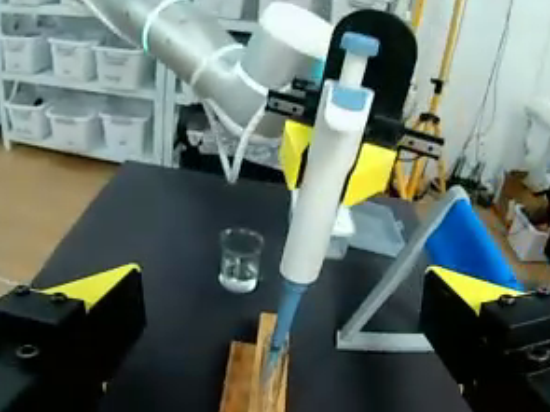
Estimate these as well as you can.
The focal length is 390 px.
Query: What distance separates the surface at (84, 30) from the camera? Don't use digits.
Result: Two hundred one centimetres.
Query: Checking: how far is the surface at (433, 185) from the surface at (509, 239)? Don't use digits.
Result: Sixty-eight centimetres.
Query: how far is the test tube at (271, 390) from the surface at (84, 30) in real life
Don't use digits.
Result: Two hundred thirty-six centimetres.
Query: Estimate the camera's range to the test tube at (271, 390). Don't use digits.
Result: Thirty-three centimetres.
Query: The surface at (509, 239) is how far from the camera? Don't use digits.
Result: Two hundred twelve centimetres.
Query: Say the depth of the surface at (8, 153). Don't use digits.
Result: Two hundred fifteen centimetres.
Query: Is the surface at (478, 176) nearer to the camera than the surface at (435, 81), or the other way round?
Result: The surface at (435, 81).
